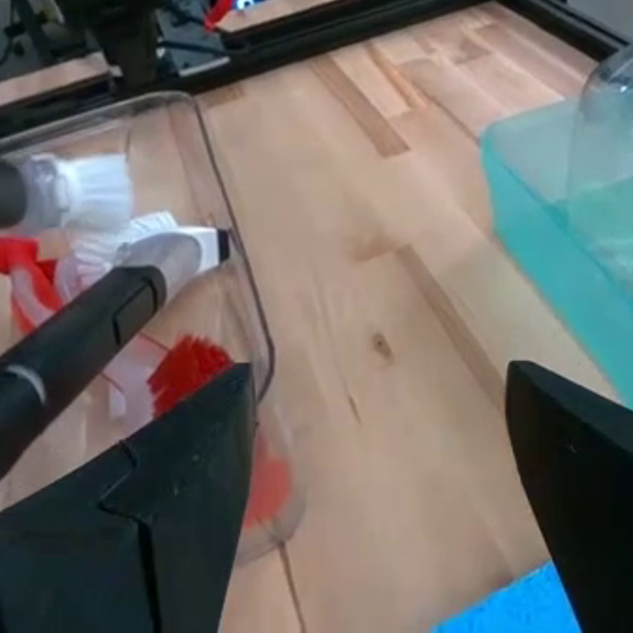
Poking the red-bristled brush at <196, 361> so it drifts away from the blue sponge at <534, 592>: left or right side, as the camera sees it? right
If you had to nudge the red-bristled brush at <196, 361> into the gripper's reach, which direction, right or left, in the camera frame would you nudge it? right
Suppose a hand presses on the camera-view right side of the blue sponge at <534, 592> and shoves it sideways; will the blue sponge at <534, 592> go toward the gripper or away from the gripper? toward the gripper
